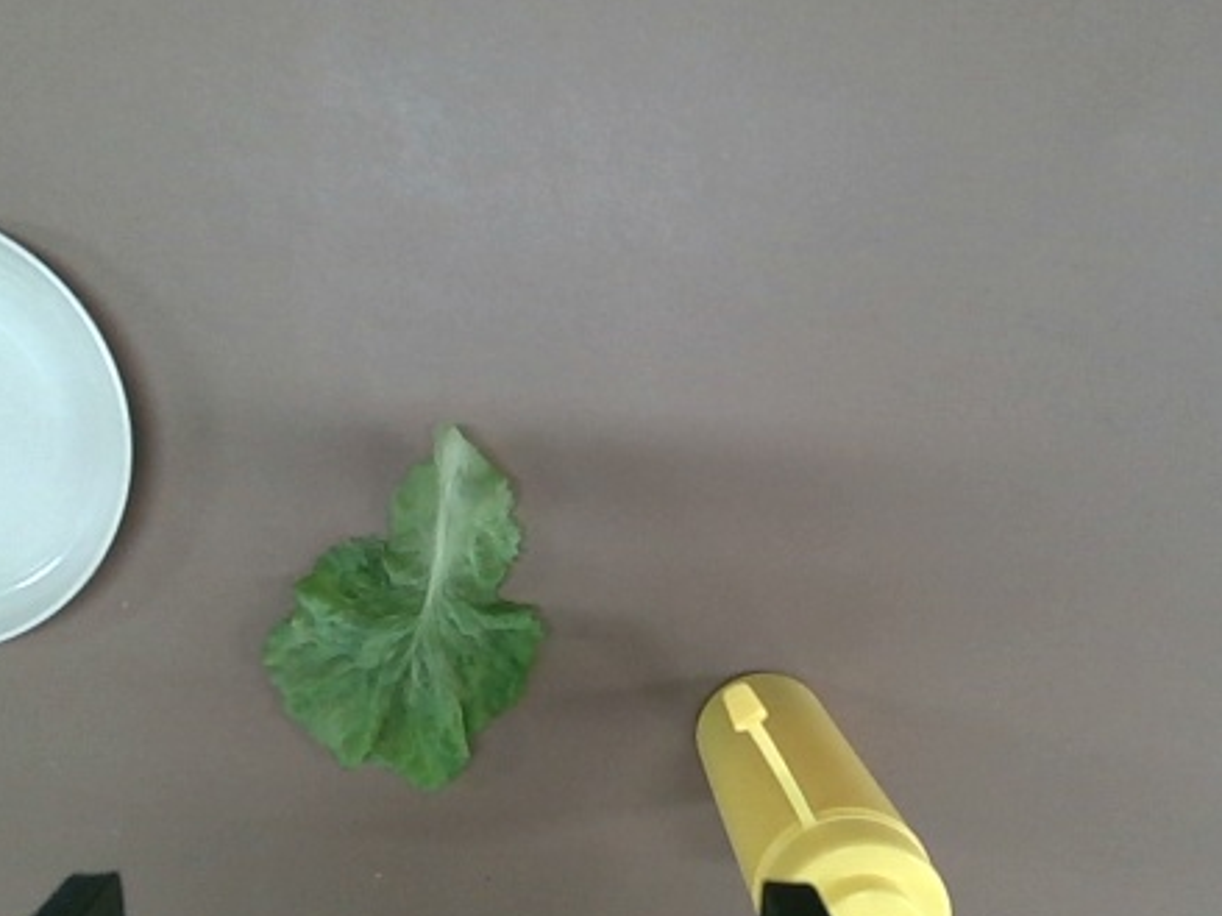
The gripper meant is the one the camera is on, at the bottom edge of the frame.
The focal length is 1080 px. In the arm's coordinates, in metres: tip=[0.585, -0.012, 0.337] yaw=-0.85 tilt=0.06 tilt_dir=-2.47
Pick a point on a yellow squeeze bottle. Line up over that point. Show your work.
Yellow squeeze bottle: pixel (805, 814)
Spot straight below the gripper: (495, 518)
Offset right in the picture ≈ 0.110 m
Offset up in the picture ≈ -0.084 m
Picture right, in the arm's axes = (cos(yaw), sin(yaw)) = (cos(-0.85), sin(-0.85)) = (0.660, -0.751)
Picture up, in the arm's axes = (-sin(yaw), cos(yaw)) = (0.751, 0.660)
Move = offset right · picture right + offset up · picture up = 0.110 · (0.660, -0.751) + (-0.084) · (0.751, 0.660) = (0.010, -0.138) m
Goal = tip + move = (0.585, -0.012) + (0.010, -0.138) = (0.595, -0.150) m
Distance to move = √(0.010² + (-0.138)²) = 0.138 m
Lined up before the move (within 0.02 m)? 0.138 ≥ 0.02, so no
